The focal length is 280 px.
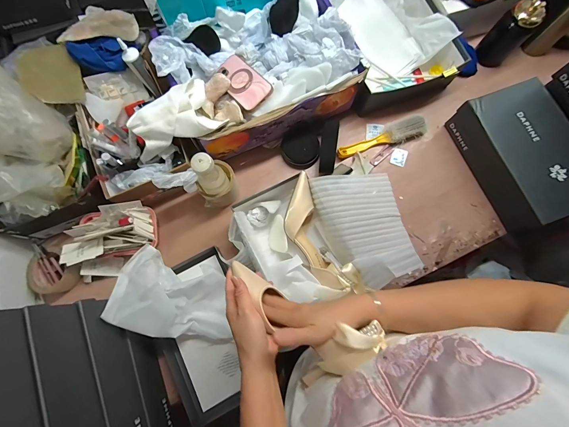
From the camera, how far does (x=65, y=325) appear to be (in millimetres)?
414

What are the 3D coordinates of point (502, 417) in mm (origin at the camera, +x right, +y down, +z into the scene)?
(145, 135, 203)

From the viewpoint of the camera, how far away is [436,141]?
28.23 inches

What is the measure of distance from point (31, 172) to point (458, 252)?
897mm

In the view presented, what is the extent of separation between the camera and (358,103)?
2.360ft

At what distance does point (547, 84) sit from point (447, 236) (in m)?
0.422

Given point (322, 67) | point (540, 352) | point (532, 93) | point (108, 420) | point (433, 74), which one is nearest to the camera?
point (540, 352)

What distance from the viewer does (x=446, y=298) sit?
35.3 cm

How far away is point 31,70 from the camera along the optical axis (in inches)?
23.70

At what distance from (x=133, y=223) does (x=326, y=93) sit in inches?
18.88

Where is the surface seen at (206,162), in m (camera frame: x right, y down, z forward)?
(-0.144, -0.095, 0.510)

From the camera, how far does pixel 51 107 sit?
59.1 centimetres

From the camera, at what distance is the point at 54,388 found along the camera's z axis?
0.359 meters

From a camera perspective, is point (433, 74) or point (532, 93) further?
point (433, 74)

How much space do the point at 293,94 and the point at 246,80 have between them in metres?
0.103

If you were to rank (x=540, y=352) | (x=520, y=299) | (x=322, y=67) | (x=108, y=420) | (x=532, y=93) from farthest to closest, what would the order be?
(x=532, y=93)
(x=322, y=67)
(x=108, y=420)
(x=520, y=299)
(x=540, y=352)

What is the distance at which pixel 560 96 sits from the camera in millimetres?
644

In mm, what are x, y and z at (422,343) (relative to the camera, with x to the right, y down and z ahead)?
(134, 126, 289)

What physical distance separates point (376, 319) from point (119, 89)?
72.3cm

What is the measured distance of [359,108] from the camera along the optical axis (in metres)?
0.729

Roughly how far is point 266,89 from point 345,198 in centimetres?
27.5

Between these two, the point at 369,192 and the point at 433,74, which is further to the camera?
the point at 433,74
